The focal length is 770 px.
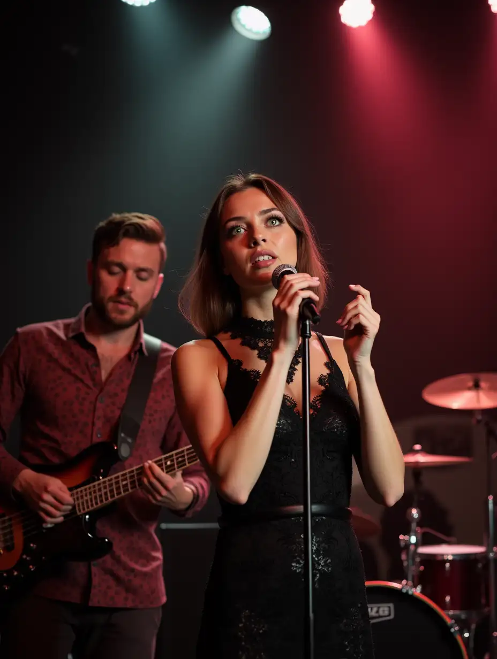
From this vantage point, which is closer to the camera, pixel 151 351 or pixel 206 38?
pixel 151 351

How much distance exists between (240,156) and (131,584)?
9.31 ft

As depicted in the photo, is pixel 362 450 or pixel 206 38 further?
pixel 206 38

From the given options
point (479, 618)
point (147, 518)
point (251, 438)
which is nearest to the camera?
point (251, 438)

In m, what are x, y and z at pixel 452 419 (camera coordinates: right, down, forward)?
(1.30, 0.57, 4.88)

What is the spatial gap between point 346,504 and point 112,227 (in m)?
1.86

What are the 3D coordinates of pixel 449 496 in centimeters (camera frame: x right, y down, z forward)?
(125, 104, 479)

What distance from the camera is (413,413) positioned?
4.82 meters

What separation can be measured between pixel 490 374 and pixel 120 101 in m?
2.67

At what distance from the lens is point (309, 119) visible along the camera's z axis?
4766 mm

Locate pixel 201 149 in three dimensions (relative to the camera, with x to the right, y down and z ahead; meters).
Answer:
(-0.29, -1.10, 4.68)

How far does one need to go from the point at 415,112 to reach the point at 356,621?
3.88 m

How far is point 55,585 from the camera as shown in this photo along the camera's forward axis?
2.59 m

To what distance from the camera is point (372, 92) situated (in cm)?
478

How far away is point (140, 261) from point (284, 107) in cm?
211

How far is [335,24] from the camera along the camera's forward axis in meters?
4.78

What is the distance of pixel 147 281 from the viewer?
3094 mm

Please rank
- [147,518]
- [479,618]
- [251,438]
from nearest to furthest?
1. [251,438]
2. [147,518]
3. [479,618]

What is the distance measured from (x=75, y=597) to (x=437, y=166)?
11.3 ft

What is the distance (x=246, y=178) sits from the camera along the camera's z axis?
1929 mm

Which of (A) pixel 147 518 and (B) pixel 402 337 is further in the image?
(B) pixel 402 337

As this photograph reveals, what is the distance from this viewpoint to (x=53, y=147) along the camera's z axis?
445cm

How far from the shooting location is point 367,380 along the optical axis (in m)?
1.61
